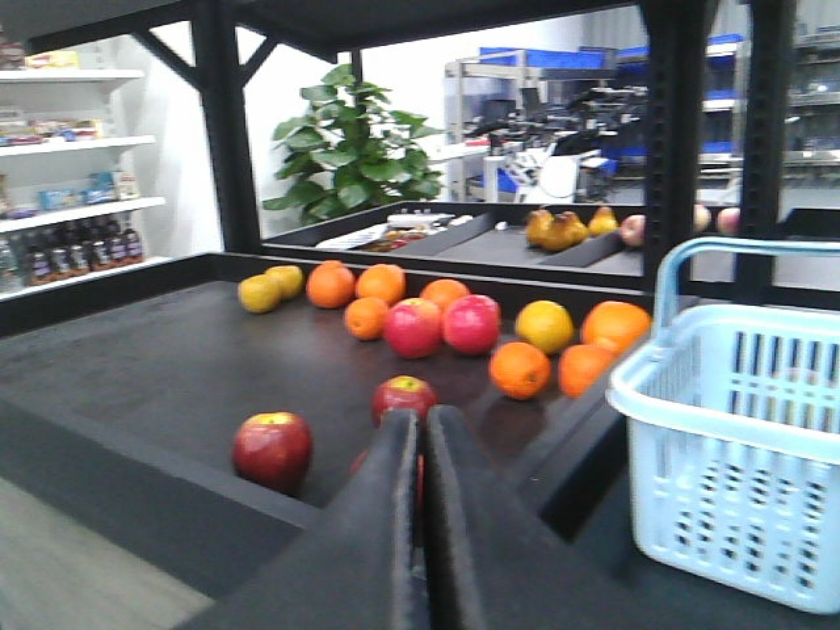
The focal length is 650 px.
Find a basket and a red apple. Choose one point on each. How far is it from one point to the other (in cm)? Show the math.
Basket: at (727, 399), depth ≈ 67.8 cm
Red apple: at (272, 442), depth ≈ 62.4 cm
Difference in the image plane ≈ 46.2 cm
Depth difference = 67.8 - 62.4 = 5.4 cm
Straight-line distance = sqrt(difference in the image plane^2 + depth difference^2) = sqrt(46.2^2 + 5.4^2) = 46.5 cm
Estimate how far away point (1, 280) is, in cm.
275.6
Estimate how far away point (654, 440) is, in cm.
48.4
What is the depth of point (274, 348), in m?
1.091
